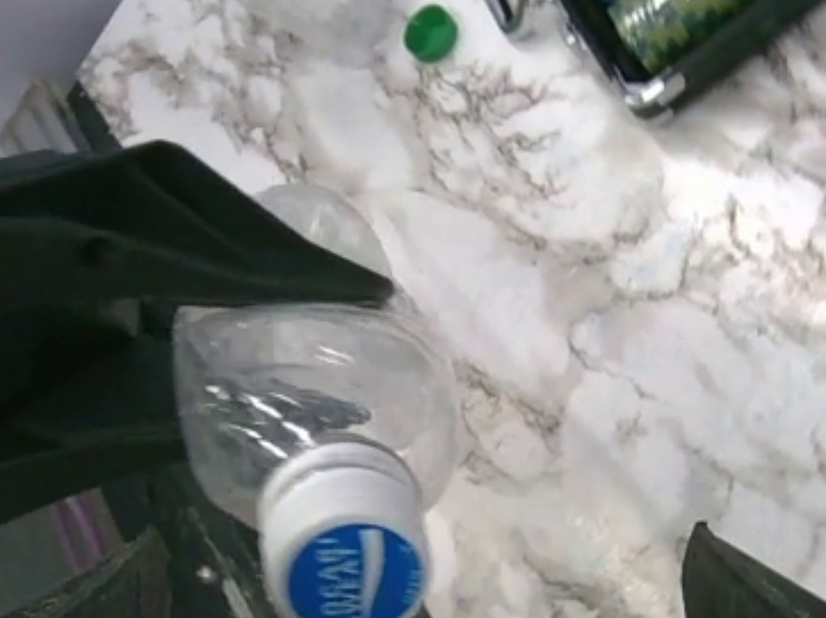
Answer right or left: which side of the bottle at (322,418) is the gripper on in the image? right
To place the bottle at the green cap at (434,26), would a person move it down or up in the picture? up
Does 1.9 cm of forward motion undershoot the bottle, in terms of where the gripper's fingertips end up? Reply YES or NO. YES
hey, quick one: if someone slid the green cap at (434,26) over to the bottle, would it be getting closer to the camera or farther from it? closer
